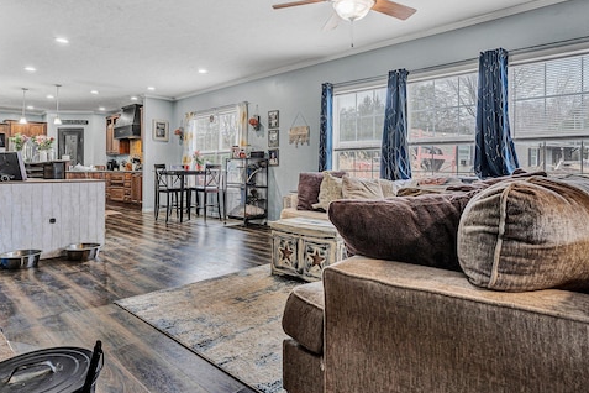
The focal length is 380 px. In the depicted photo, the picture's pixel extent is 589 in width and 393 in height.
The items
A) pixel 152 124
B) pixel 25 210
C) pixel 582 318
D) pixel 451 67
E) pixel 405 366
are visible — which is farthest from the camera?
pixel 152 124

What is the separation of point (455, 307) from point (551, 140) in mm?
3594

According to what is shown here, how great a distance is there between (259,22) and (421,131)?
231 cm

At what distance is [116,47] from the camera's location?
15.5 feet

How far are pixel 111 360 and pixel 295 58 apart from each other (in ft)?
15.6

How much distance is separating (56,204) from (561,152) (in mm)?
5003

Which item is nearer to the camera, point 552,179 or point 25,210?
point 552,179

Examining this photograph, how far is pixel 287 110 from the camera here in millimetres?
6001

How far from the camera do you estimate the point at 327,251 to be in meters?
3.00

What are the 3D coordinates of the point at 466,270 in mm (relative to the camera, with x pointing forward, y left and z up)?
(1079, -454, -193)

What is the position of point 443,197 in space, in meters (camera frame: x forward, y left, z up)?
(1.29, -0.48, 0.00)

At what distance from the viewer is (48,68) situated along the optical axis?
5644mm

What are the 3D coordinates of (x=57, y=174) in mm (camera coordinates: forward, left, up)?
(4397, 2938, 268)

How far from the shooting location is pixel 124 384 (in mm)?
1662

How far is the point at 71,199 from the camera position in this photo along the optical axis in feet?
12.5

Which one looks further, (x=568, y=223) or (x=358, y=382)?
(x=358, y=382)

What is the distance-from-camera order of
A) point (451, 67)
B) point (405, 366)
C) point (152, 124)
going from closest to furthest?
point (405, 366) < point (451, 67) < point (152, 124)

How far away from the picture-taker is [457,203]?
1238 millimetres

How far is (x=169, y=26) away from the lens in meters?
4.08

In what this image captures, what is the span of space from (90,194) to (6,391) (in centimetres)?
341

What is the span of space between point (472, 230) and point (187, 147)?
25.1 feet

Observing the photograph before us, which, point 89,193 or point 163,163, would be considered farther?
point 163,163

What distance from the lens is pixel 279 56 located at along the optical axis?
5.38 metres
